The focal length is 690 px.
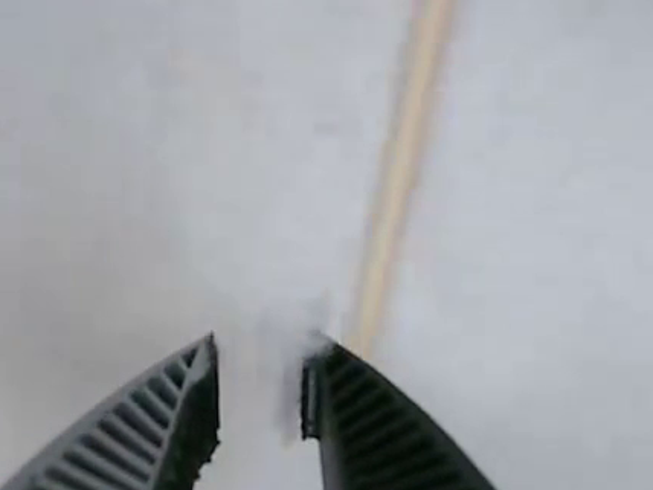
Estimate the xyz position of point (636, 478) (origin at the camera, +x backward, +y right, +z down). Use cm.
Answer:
(-19.1, 8.0, 6.0)

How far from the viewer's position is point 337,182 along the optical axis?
153 mm

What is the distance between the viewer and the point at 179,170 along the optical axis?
15.0 centimetres

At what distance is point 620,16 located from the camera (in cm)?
14.4

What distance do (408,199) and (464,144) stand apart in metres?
0.017

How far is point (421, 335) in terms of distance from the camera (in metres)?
0.171

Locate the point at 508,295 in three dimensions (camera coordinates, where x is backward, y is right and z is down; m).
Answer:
(-0.168, 0.042, 0.012)

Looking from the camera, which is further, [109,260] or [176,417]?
[109,260]

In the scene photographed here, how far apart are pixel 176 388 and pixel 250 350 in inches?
2.12

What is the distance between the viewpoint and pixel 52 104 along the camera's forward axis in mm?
142

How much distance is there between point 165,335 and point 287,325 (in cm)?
3.0

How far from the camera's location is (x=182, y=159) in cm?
14.9

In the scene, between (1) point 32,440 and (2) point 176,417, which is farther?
(1) point 32,440

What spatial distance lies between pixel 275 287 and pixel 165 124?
46mm

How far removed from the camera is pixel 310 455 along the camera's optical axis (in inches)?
7.26

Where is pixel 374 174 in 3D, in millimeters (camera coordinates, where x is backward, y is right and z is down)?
(-153, 10, -15)

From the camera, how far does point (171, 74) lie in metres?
0.141

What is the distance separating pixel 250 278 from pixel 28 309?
55 millimetres

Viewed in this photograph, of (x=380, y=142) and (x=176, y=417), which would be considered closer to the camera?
(x=176, y=417)

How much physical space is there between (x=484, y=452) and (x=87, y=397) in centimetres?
10.3

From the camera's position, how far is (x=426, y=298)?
16.7cm
